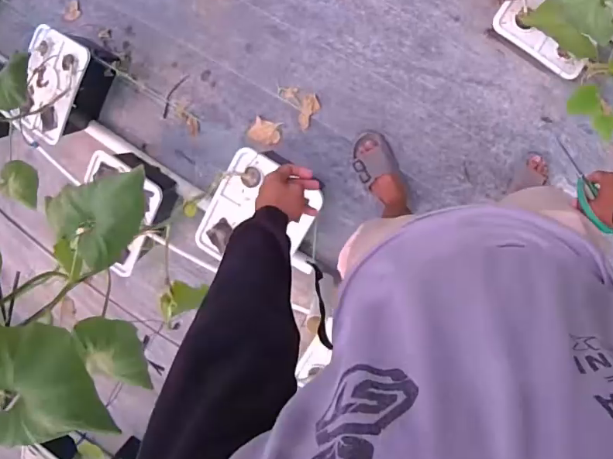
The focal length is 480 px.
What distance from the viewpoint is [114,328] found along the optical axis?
2.252 feet

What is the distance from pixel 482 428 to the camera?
0.20 metres

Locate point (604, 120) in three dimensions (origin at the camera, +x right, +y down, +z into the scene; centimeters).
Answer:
(66.4, -25.0, 90.4)

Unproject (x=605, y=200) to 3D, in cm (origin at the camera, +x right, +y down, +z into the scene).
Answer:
(41.8, -4.1, 57.6)

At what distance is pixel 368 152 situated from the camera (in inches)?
51.96

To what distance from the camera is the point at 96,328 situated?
65.6 cm

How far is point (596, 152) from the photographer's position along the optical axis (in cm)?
125.8

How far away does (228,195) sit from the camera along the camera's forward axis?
4.025ft

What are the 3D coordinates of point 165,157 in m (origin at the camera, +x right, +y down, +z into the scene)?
(-0.460, -0.225, 1.482)

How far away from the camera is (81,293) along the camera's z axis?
1.70 meters

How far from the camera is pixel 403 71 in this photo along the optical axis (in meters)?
1.29

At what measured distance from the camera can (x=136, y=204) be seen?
28.43 inches
